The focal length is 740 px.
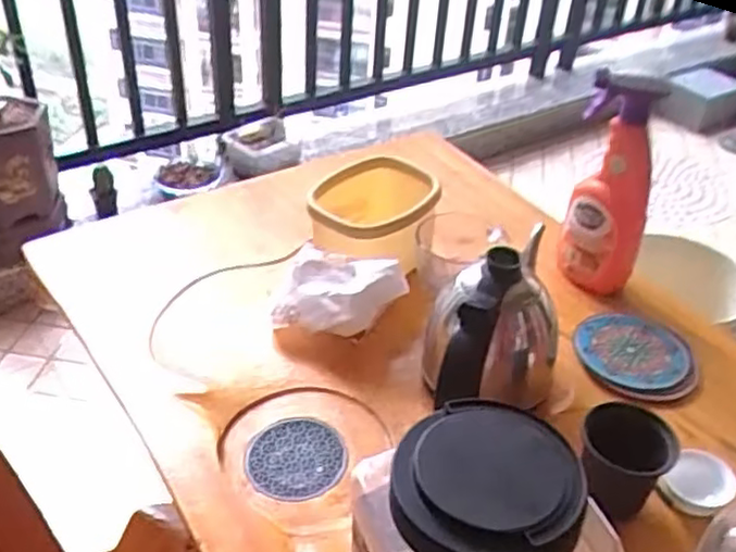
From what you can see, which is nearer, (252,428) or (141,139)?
(252,428)

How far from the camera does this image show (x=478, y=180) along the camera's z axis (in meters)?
1.113

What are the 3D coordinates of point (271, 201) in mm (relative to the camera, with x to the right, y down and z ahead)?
(-128, -98, 978)

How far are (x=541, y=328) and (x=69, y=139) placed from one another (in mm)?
1950

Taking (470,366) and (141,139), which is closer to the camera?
(470,366)

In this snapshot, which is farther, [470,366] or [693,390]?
[693,390]

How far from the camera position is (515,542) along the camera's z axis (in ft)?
1.184

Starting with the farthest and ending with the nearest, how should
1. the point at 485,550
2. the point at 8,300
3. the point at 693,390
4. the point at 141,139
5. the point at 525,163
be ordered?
1. the point at 525,163
2. the point at 141,139
3. the point at 8,300
4. the point at 693,390
5. the point at 485,550

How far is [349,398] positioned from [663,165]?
203.5 cm

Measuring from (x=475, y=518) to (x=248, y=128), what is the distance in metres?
1.948

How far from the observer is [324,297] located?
0.744 meters

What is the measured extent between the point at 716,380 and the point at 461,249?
1.042 feet

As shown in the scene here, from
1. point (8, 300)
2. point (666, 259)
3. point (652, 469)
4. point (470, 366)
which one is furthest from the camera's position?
point (8, 300)

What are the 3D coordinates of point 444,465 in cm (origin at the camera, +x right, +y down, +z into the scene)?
(4.1, 10.2, 39.8)

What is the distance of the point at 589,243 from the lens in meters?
0.854

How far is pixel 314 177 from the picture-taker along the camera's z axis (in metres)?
0.973

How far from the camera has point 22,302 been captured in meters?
1.839

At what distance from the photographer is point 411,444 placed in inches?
16.02

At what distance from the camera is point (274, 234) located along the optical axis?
92.7 cm

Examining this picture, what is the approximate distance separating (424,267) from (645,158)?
0.265 meters

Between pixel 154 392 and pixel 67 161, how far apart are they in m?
1.726

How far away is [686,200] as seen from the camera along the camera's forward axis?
7.521 ft

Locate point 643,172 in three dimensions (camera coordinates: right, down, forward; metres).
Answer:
(0.297, -0.112, 0.800)
